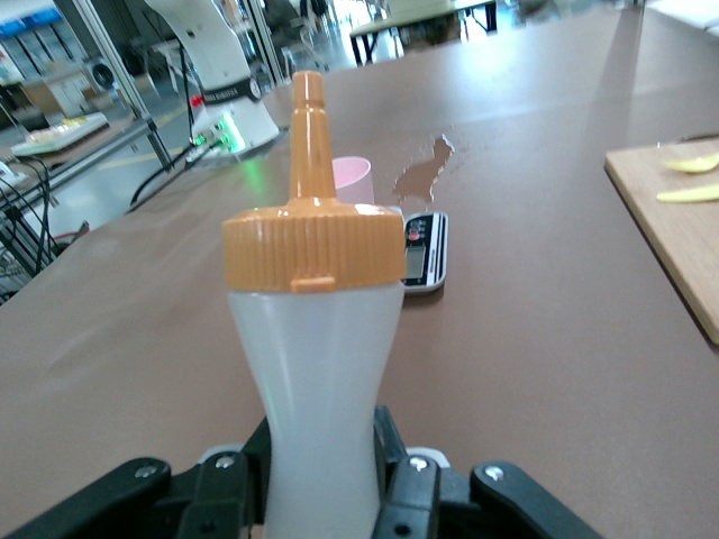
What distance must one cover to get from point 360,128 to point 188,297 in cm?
56.2

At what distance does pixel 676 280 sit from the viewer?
377mm

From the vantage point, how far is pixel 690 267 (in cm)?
37.1

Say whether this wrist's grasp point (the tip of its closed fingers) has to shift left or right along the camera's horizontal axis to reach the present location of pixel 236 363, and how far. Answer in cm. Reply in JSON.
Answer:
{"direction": "left", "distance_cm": 11.5}

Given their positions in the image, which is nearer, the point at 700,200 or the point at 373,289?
the point at 373,289

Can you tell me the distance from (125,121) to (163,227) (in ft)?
4.375

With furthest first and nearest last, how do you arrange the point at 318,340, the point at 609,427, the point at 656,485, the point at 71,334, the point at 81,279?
the point at 81,279 > the point at 71,334 > the point at 609,427 > the point at 656,485 > the point at 318,340

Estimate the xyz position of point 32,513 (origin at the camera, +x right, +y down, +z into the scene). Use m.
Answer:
(-0.266, 0.195, 0.348)

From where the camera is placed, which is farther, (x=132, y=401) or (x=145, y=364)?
(x=145, y=364)

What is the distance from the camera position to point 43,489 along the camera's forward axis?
1.196 ft

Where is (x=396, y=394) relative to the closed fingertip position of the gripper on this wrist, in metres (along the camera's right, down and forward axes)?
(0.039, 0.042, 0.194)

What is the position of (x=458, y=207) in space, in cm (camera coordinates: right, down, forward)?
(12.8, -8.6, 57.8)

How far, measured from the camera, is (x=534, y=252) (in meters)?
0.464

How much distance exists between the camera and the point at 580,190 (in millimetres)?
540

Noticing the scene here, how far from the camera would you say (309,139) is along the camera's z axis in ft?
0.384

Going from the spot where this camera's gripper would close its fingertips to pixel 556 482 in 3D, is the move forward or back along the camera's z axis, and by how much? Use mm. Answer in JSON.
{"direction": "forward", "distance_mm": 110}

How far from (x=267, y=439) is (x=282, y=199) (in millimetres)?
630

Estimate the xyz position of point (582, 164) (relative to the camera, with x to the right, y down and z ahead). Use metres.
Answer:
(0.301, -0.147, 0.591)

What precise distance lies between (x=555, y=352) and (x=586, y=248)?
0.493 ft

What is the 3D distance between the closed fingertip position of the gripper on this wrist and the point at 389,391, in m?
0.206

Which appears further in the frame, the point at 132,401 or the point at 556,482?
the point at 132,401

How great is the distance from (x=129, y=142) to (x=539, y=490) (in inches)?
76.83

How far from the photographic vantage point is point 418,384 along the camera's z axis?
1.185ft

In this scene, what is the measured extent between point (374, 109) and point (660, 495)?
950 millimetres

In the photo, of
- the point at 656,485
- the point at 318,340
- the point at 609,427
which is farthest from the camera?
the point at 609,427

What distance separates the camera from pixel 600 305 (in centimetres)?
38.3

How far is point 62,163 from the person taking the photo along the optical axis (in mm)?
1455
